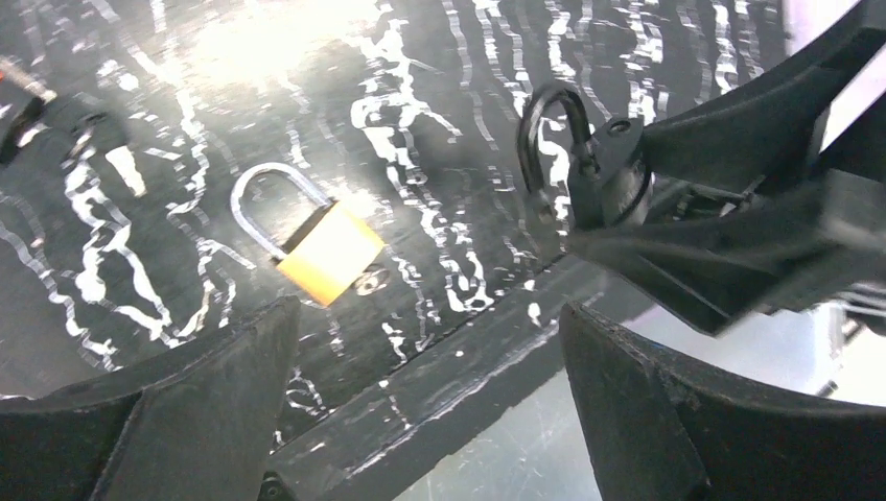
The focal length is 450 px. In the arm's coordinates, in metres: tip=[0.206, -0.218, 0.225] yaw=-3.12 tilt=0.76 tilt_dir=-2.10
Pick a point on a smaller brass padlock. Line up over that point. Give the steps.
Smaller brass padlock: at (333, 245)
Spot straight below the gripper: (302, 215)
Error right in the picture ≈ 0.019 m
Error up in the picture ≈ -0.021 m
Picture right, in the arm's axes = (cos(yaw), sin(yaw)) = (cos(-3.12), sin(-3.12)) = (-1.000, -0.022)
Picture up, in the arm's axes = (-sin(yaw), cos(yaw)) = (0.022, -1.000)
Move = error right * picture right + error up * picture up = 0.019 * (-1.000, -0.022) + (-0.021) * (0.022, -1.000) = (-0.019, 0.021) m
Target = tip + move = (0.206, -0.218) + (-0.019, 0.021) = (0.187, -0.197) m
Distance to move = sqrt((-0.019)^2 + 0.021^2) = 0.028 m
Lined up to begin with (within 0.02 m)? 0.028 >= 0.02, so no
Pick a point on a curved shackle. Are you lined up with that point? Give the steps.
Curved shackle: at (272, 167)
Spot straight below the gripper: (302, 215)
Error right in the picture ≈ -0.018 m
Error up in the picture ≈ 0.036 m
Picture right, in the arm's axes = (cos(yaw), sin(yaw)) = (cos(-3.12), sin(-3.12)) = (-1.000, -0.022)
Picture up, in the arm's axes = (-sin(yaw), cos(yaw)) = (0.022, -1.000)
Move = error right * picture right + error up * picture up = -0.018 * (-1.000, -0.022) + 0.036 * (0.022, -1.000) = (0.019, -0.036) m
Target = tip + move = (0.206, -0.218) + (0.019, -0.036) = (0.225, -0.254) m
Distance to move = sqrt(0.019^2 + (-0.036)^2) = 0.041 m
Lined up (within 0.02 m)? 0.041 >= 0.02, so no
